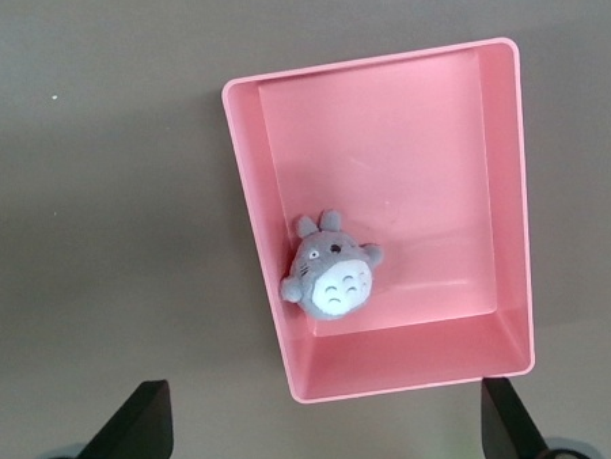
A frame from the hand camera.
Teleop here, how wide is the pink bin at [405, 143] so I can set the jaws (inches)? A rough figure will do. 10 in.
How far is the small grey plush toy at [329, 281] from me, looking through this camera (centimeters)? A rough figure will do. 51 cm.
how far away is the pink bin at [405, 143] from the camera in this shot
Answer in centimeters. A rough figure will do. 54 cm.
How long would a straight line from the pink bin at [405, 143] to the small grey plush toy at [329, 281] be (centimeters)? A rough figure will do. 16 cm.
